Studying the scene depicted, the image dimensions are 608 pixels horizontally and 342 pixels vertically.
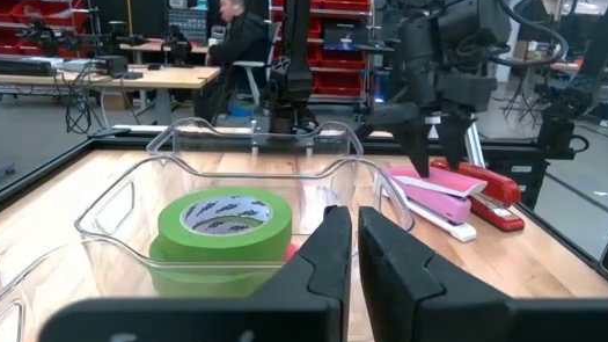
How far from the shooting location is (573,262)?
0.427 m

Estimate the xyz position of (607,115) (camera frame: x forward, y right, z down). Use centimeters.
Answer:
(391.1, 333.5, -61.0)

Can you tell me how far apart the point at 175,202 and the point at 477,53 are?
37.9 cm

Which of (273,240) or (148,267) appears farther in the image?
(273,240)

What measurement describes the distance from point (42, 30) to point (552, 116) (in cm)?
298.9

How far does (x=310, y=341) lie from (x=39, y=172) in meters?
0.703

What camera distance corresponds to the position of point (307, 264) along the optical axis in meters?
0.071

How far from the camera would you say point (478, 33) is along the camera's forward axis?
0.419 m

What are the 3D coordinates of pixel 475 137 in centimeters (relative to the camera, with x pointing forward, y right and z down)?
(71.5, 33.5, -6.6)

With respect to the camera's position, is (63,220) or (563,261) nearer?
(563,261)

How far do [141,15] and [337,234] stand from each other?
4123mm

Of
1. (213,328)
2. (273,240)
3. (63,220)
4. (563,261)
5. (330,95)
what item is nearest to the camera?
(213,328)

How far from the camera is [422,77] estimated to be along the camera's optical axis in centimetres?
46.6

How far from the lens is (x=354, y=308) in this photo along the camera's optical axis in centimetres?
35.1

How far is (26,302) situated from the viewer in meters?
0.350

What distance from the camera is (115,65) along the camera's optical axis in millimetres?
2134

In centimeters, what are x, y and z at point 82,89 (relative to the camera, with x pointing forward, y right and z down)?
(202.7, -117.6, -43.3)

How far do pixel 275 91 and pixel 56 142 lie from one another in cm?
329.9

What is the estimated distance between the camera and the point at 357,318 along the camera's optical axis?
34.0cm

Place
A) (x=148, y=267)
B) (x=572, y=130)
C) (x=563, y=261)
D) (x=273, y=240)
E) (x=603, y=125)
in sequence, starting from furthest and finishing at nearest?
(x=603, y=125)
(x=572, y=130)
(x=563, y=261)
(x=273, y=240)
(x=148, y=267)

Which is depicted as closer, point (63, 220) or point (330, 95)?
point (63, 220)

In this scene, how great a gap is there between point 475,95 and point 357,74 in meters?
3.189

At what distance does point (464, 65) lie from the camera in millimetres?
450
